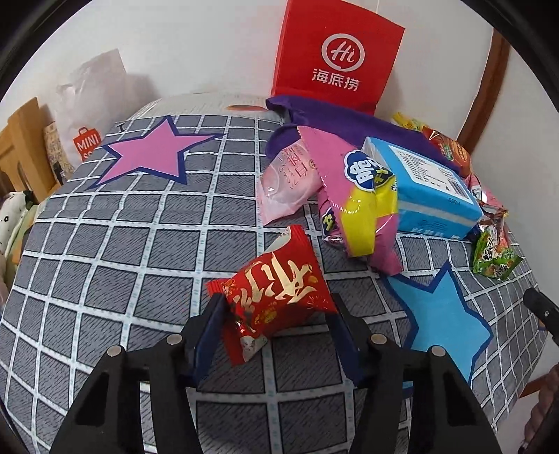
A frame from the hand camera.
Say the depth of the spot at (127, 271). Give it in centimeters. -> 12.2 cm, roughly.
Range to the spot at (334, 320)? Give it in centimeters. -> Maybe 9.2 cm.
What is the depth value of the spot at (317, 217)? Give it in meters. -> It's about 0.183 m away.
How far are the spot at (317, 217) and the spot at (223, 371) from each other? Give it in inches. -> ~5.5 in
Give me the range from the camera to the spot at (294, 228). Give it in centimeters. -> Maybe 11.9 cm.
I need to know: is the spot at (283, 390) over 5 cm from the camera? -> yep
